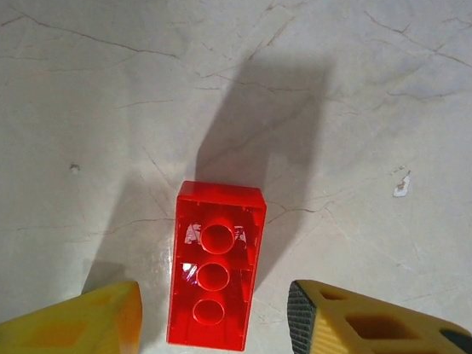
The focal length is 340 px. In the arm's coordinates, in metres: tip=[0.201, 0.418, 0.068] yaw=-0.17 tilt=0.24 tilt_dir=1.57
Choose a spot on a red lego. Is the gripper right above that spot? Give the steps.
Red lego: pixel (220, 217)
Spot straight below the gripper: (218, 249)
Offset right in the image ≈ 0.001 m
Offset up in the image ≈ 0.012 m
Image right, in the arm's axes = (cos(yaw), sin(yaw)) = (cos(-0.17), sin(-0.17)) = (0.986, -0.169)
Image up, in the arm's axes = (-sin(yaw), cos(yaw)) = (0.169, 0.986)
Move = offset right × image right + offset up × image up = 0.001 × (0.986, -0.169) + 0.012 × (0.169, 0.986) = (0.003, 0.012) m
Target = tip + move = (0.201, 0.418) + (0.003, 0.012) = (0.204, 0.430) m
Distance to move = √(0.003² + 0.012²) = 0.012 m
Lined up (within 0.02 m)? 0.012 < 0.02, so yes
